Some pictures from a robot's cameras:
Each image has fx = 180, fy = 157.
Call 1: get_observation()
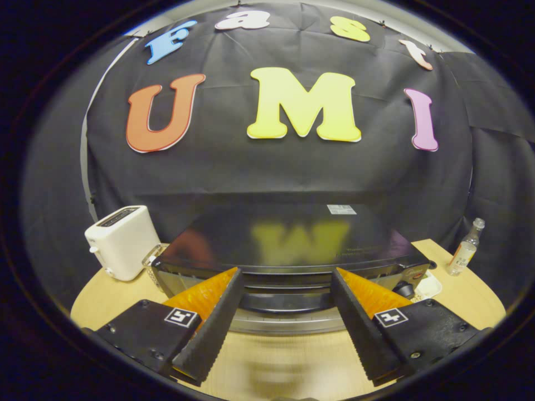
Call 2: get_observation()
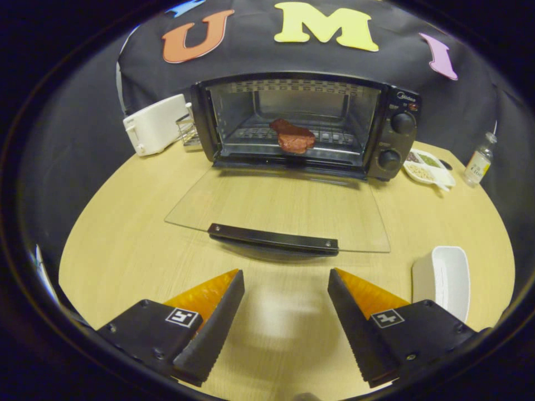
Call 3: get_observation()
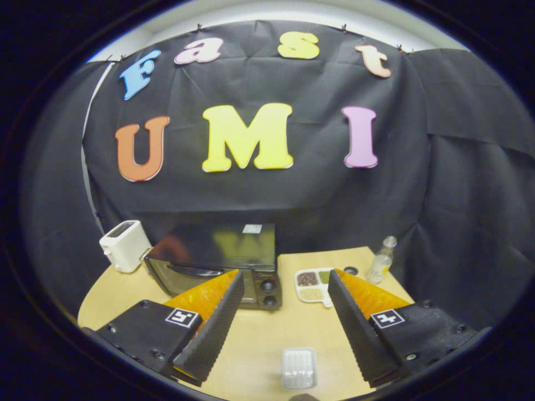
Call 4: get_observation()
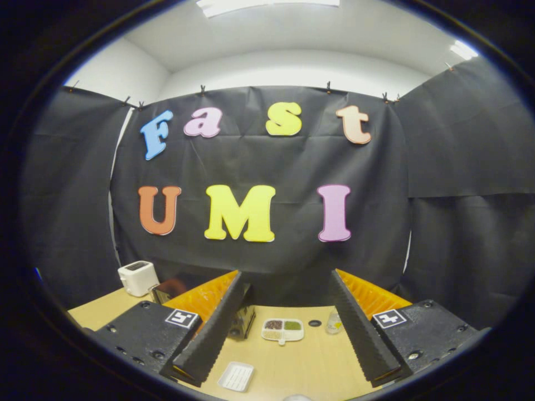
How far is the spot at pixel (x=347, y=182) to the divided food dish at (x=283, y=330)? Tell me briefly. Somewhere around 80.9 cm.
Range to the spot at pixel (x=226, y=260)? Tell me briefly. About 84.1 cm from the camera.
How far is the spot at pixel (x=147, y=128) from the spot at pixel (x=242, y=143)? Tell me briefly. Best guess: 77.7 cm.
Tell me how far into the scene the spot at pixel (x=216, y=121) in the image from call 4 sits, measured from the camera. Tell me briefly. It's about 90.9 cm away.
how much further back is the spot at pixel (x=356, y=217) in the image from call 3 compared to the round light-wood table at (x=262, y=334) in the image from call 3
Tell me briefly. Roughly 41.0 cm.
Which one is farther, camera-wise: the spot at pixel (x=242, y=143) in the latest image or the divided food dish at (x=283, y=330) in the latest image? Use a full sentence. The farther one is the spot at pixel (x=242, y=143) in the latest image.
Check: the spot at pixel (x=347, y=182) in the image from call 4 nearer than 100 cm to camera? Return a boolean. True
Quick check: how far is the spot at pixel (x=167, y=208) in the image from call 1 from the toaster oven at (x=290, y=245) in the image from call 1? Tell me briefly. Looks like 48.6 cm.
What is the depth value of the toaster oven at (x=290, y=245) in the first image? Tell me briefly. 21.2 cm from the camera.
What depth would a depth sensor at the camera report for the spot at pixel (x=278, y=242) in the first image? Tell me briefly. 22.2 cm or so.
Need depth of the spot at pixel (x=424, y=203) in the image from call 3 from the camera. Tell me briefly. Roughly 66.1 cm.
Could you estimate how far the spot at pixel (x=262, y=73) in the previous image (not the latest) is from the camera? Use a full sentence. The camera is 56.4 cm from the spot at pixel (x=262, y=73) in the previous image (not the latest).
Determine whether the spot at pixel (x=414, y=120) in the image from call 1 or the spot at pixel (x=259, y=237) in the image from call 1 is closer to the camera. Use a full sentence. The spot at pixel (x=259, y=237) in the image from call 1 is the nearer one.
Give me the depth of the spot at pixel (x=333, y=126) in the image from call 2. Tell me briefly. About 36.7 cm.
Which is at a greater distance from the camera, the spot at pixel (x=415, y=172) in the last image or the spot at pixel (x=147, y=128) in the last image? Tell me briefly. the spot at pixel (x=147, y=128) in the last image
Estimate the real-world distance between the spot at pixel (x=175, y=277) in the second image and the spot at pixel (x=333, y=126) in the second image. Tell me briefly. They're about 44.6 cm apart.
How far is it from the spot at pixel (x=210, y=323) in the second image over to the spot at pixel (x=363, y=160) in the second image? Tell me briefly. Straight line: 30.3 cm.
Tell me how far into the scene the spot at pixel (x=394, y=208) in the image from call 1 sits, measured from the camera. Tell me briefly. Maybe 53.5 cm.
